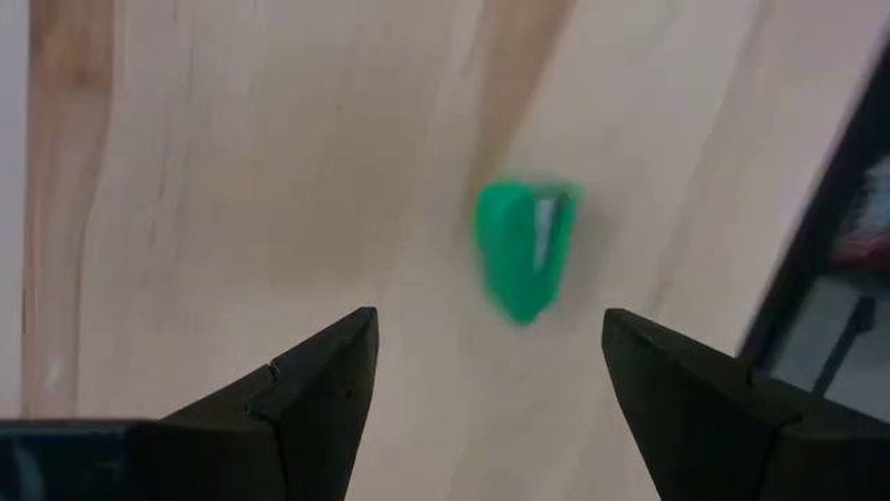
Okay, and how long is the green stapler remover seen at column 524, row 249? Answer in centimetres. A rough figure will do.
I'd put the green stapler remover seen at column 524, row 249 at 4 centimetres.

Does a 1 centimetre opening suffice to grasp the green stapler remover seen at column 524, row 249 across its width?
no

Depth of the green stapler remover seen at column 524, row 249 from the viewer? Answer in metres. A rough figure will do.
Depth: 0.13 metres.

